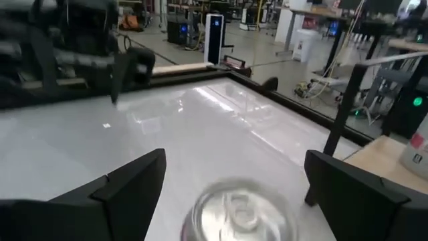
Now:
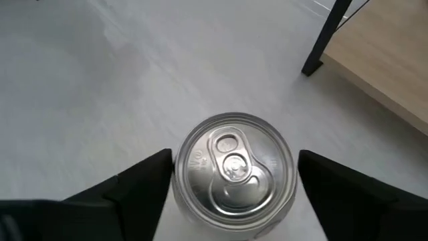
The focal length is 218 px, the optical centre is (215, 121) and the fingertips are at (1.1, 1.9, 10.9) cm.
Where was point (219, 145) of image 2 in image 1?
[232, 202]
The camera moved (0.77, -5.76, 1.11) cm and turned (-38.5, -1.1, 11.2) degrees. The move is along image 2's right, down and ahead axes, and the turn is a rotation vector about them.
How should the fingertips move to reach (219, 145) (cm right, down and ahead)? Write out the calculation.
Same point in image 1: (232, 202)
Lens distortion: small
Corrected for the turn = (232, 202) rotated by (38.5, 1.1, -11.2) degrees = (237, 45)
Disparity in y = 45 - 145 = -100 px
Pixels from centre = 45 - 121 = -76 px
Depth = (focal length × move down - pixels from centre × move ahead) / disparity = (218 × (-5.76) - (-76) × 1.11) / (-100) = (-1255.68 - (-84.36)) / (-100) = -1171.32 / (-100) = 11.7 cm
Right of the camera = (x - centre x) × depth / focal length = (219 - 215) × 11.7 / 218 = 0.2 cm
Down from the camera = (y - centre y) × depth / focal length = (145 - 121) × 11.7 / 218 = 1.3 cm
From the fingertips = (right, down, depth) - fingertips = (0.2, 1.3, 11.7) - (1.1, 1.9, 10.9) = (-0.9, -0.6, 0.8) cm
Between the fingers? maybe
